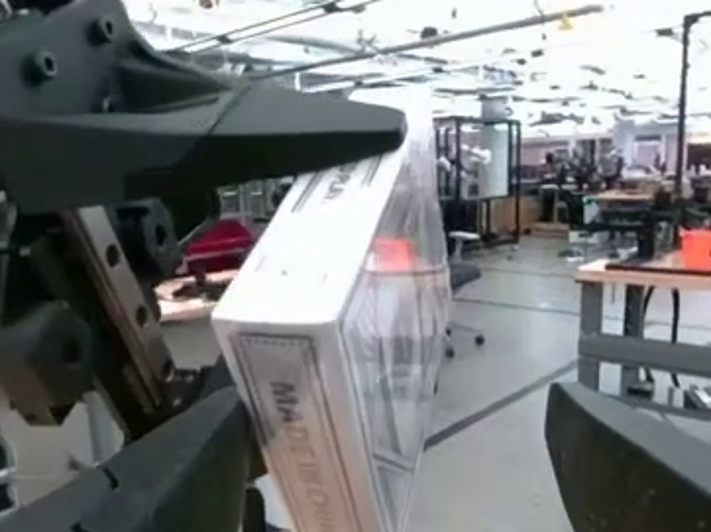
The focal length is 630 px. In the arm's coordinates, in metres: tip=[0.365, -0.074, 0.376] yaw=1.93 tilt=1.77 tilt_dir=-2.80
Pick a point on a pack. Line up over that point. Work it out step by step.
Pack: pixel (342, 375)
Where the gripper would land: (395, 407)
Offset right in the image ≈ -0.008 m
Offset up in the image ≈ -0.010 m, ignoring height (the point only appears above the landing spot because of the viewpoint)
Image right, in the arm's axes = (cos(yaw), sin(yaw)) = (cos(1.93), sin(1.93)) = (-0.352, 0.936)
Image up, in the arm's axes = (-sin(yaw), cos(yaw)) = (-0.936, -0.352)
Move = offset right × image right + offset up × image up = -0.008 × (-0.352, 0.936) + (-0.010) × (-0.936, -0.352) = (0.012, -0.004) m
New position = tip + move = (0.365, -0.074) + (0.012, -0.004) = (0.377, -0.078) m
Length of the move = √(0.012² + (-0.004)²) = 0.013 m
Lined up before the move (within 0.02 m)? 0.013 < 0.02, so yes
